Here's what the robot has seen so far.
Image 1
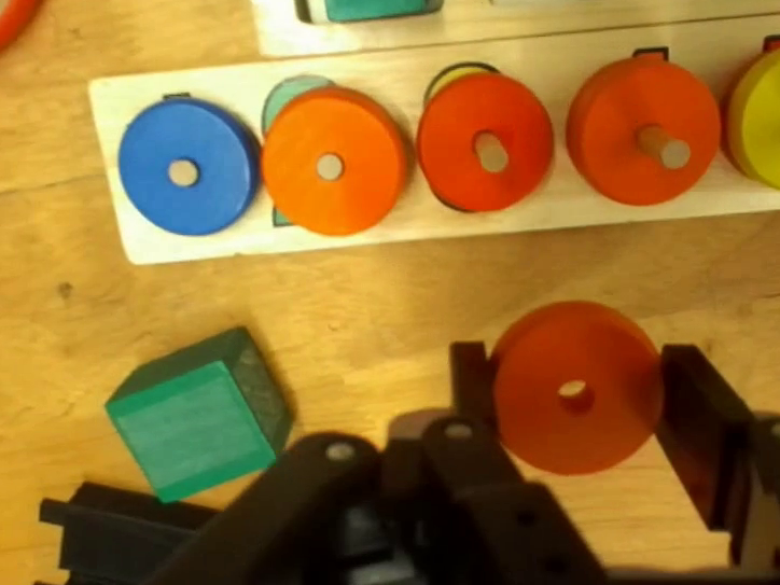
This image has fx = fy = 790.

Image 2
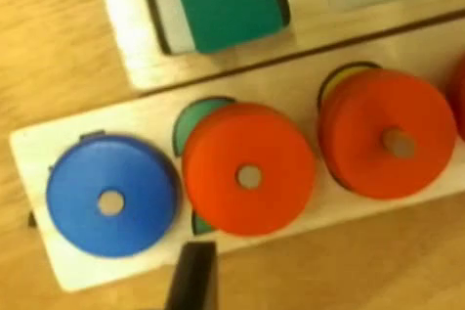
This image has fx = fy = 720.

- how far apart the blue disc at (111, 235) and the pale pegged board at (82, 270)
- 2.1 cm.
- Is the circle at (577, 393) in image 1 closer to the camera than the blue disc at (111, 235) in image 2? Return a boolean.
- True
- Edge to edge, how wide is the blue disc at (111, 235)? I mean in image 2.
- 3.8 cm.
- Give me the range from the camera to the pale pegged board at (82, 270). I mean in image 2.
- 22.5 cm.
